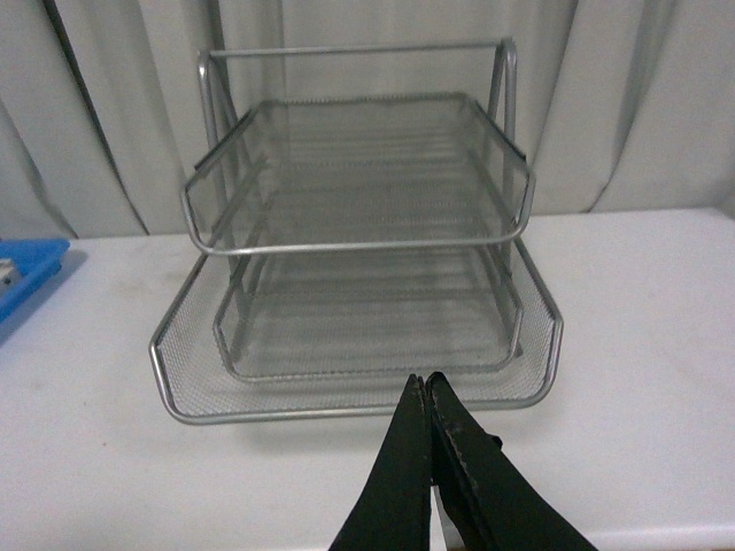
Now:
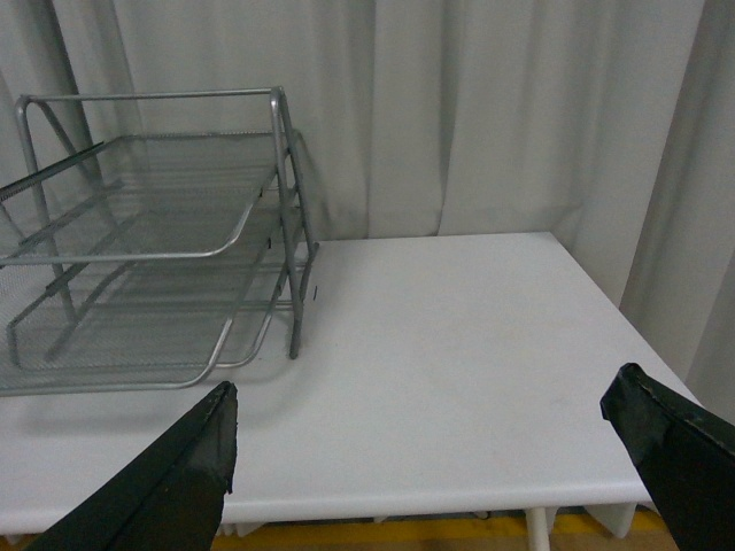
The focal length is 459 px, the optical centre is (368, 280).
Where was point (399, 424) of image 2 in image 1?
hidden
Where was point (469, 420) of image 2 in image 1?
hidden
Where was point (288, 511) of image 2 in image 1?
out of view
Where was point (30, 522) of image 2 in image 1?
out of view
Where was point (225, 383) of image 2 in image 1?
on the gripper
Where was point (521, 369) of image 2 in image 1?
hidden
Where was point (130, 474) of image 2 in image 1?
on the gripper
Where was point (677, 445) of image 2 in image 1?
on the gripper
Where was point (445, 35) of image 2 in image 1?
out of view
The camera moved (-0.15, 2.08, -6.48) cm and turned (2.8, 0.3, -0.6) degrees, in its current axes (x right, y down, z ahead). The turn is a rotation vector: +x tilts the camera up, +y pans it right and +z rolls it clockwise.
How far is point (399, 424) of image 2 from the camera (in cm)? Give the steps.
Same point in image 1: hidden, so can't triangulate
Depth: about 42.6 cm
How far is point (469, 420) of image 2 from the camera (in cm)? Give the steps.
Same point in image 1: hidden, so can't triangulate
Depth: about 42.8 cm
